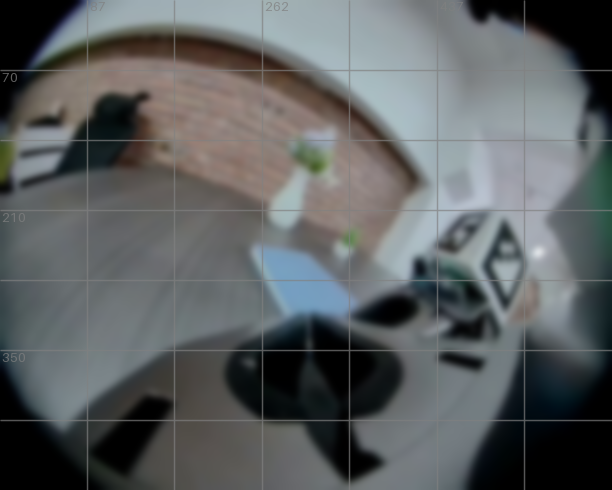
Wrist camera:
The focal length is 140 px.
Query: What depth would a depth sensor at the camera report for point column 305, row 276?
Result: 25.5 cm
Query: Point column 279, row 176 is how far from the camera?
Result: 67.5 cm
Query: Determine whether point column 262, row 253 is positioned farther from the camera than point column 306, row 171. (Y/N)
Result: N
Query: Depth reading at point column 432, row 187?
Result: 80.5 cm
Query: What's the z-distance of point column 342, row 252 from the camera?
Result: 47.0 cm
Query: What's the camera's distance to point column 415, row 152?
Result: 66.7 cm
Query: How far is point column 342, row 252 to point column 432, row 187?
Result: 96.7 cm
